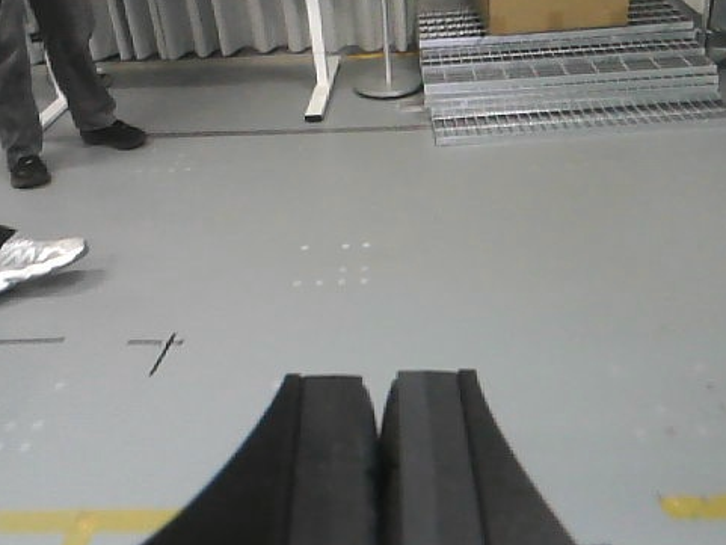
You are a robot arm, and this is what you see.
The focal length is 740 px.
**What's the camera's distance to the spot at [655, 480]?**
120 cm

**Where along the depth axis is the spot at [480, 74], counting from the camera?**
248 cm

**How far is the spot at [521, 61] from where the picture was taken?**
246 cm

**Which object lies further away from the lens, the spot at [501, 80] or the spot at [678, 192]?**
The spot at [501, 80]

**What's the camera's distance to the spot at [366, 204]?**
203 cm

